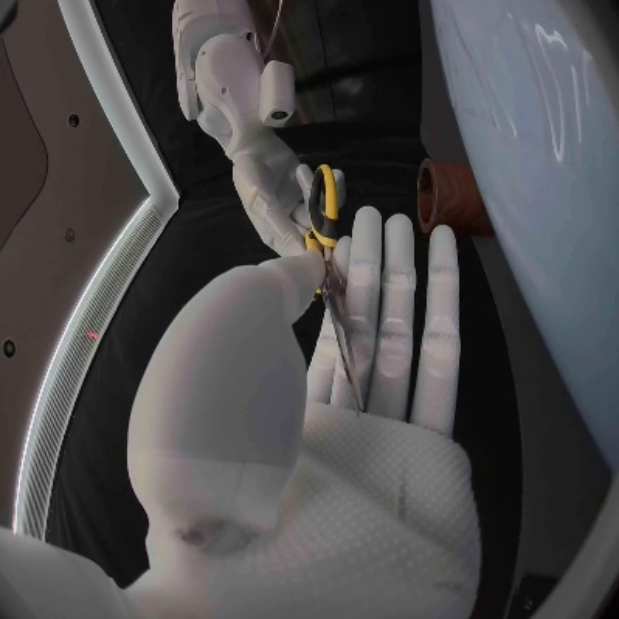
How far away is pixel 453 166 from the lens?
20.7cm

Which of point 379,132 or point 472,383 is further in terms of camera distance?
point 379,132

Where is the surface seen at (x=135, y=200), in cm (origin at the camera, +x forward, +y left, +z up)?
(99.4, 111.8, 56.4)

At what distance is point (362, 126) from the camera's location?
1.00 metres

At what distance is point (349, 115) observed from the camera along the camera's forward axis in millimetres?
970

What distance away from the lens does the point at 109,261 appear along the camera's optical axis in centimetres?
87.1

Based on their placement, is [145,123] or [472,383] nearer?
[472,383]

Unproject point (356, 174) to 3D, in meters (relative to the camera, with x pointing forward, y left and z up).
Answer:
(0.968, -0.244, 0.542)

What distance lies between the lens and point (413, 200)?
82.5 centimetres

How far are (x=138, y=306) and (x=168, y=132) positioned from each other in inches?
37.06

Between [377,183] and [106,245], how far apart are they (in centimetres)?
153.0

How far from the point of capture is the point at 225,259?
0.92 m

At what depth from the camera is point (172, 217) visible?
1.28 meters

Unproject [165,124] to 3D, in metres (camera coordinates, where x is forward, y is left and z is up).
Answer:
(0.952, 0.921, 0.970)

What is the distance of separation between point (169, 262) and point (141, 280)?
23.2cm

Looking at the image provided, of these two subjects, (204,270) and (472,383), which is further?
(204,270)

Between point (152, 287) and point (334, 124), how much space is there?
4.188 feet

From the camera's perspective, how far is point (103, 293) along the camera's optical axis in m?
0.84

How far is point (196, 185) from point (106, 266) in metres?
0.80

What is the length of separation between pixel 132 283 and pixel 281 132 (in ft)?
3.90

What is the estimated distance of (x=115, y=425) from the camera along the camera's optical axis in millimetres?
611
